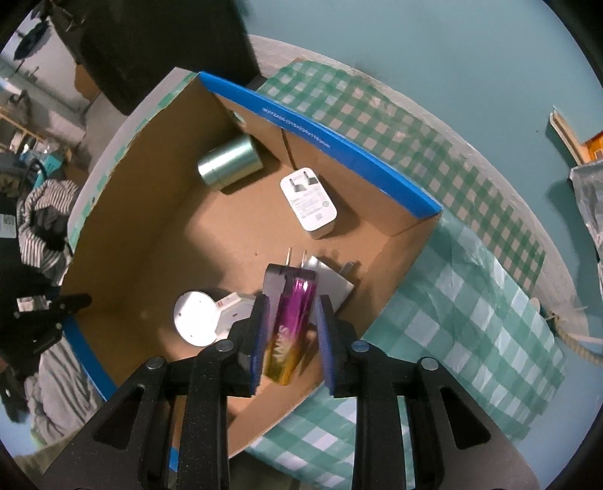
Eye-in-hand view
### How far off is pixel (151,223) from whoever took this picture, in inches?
9.3 in

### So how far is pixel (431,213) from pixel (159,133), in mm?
228 mm

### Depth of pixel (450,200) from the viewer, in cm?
53.7 cm

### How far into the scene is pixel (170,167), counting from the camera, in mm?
210 mm

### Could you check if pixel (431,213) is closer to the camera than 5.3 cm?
no

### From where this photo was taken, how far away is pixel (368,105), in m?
0.599 m

